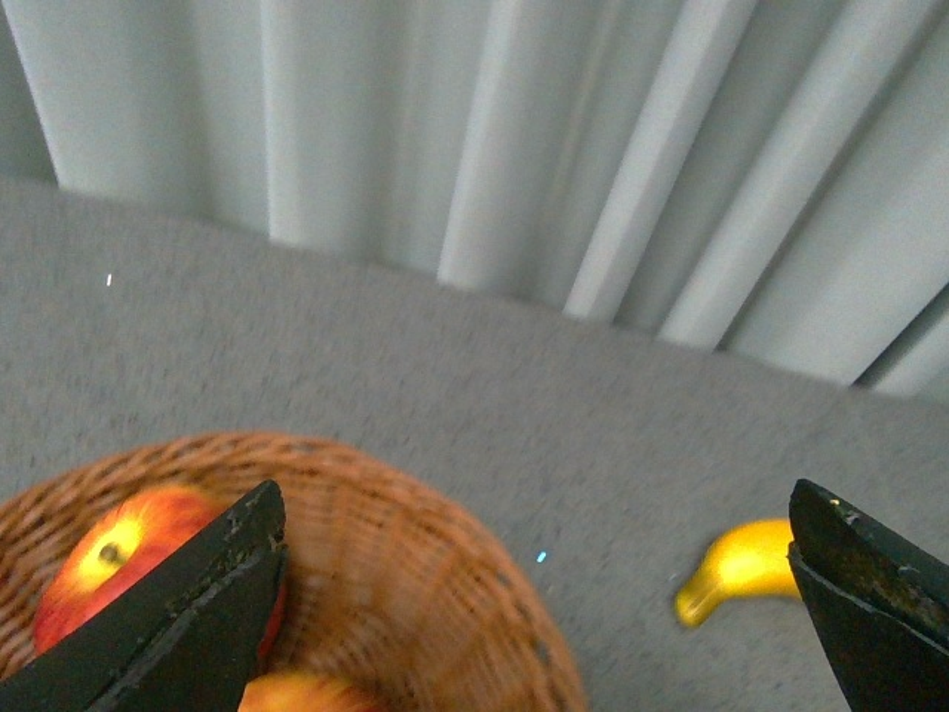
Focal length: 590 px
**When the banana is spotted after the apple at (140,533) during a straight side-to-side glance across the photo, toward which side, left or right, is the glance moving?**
right

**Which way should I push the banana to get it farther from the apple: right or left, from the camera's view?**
right

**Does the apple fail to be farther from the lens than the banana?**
yes

